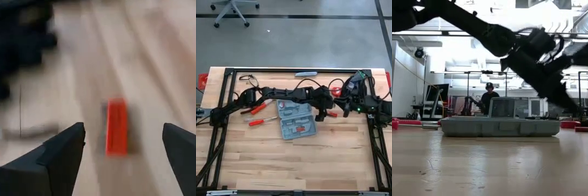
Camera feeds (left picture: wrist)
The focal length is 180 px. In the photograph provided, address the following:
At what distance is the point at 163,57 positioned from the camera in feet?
0.622

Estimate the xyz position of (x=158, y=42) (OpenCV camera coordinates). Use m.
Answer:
(0.070, -0.064, 0.200)

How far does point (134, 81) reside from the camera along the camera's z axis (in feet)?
0.591

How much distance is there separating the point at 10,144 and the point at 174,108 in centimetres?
15.6

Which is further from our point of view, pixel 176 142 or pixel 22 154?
pixel 22 154

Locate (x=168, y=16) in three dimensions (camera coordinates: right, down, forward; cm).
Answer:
(9.0, -10.4, 21.8)

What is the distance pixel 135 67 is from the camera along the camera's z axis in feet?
0.617

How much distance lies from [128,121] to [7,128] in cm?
11.7

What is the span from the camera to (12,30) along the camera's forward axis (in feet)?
0.674

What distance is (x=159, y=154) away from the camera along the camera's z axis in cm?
14.4

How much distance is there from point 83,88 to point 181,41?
12.4cm

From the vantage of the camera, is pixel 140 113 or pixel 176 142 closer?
pixel 176 142

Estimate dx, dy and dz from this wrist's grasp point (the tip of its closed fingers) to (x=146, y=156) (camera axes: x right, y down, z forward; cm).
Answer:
(2.5, 2.9, 3.6)

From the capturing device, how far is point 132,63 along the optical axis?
0.627 ft

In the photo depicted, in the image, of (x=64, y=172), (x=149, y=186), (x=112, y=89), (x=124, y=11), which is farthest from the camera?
(x=124, y=11)

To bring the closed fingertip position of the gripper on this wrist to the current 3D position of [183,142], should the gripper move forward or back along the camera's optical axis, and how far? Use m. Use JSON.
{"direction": "back", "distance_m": 0.029}

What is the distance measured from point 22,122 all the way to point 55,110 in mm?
34

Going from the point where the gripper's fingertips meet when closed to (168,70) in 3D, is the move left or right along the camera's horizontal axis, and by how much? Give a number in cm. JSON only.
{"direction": "right", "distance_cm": 5.8}

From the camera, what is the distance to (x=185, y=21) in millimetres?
210

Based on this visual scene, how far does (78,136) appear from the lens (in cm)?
9.1

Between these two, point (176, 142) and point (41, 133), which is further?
point (41, 133)

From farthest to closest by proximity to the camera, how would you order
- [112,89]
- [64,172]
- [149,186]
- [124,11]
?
[124,11] > [112,89] > [149,186] > [64,172]

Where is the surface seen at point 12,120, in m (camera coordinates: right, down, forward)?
(-0.084, 0.022, 0.178)

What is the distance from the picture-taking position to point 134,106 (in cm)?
16.7

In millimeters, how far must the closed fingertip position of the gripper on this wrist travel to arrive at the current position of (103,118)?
58

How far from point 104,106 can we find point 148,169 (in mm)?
68

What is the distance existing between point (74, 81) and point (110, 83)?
39mm
